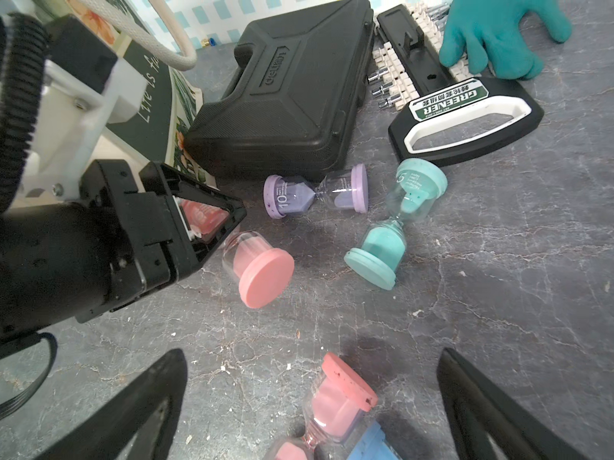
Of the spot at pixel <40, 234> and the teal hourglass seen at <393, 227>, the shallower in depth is the spot at pixel <40, 234>.
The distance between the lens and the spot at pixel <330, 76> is 26.8 cm.
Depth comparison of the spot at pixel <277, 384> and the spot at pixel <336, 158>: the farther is the spot at pixel <336, 158>.
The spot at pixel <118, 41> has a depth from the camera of 24.3 cm.
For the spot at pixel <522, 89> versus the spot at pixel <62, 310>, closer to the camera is the spot at pixel <62, 310>.
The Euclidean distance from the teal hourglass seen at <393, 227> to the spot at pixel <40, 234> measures 21.1 cm.
